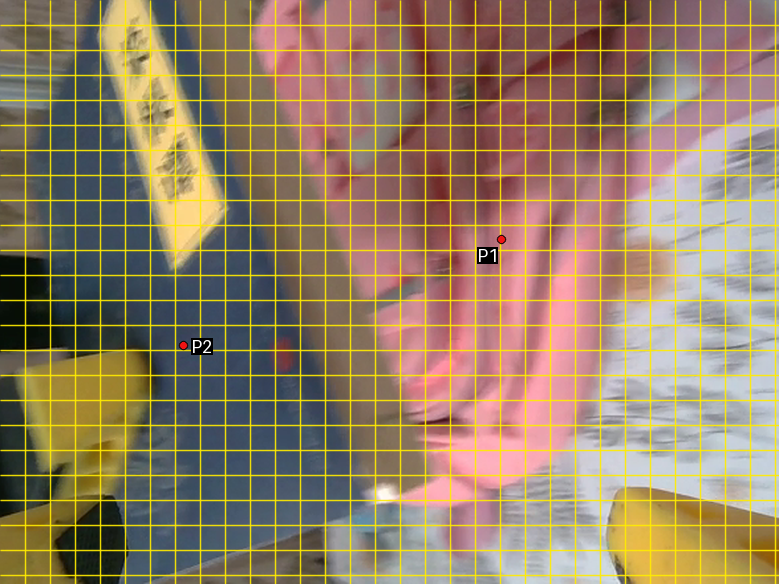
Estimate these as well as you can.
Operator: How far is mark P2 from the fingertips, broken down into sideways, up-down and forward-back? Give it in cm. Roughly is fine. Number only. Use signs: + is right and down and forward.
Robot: (-5, 0, 6)
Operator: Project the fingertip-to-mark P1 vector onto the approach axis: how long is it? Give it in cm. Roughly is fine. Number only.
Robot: 17
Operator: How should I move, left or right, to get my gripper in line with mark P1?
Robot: right
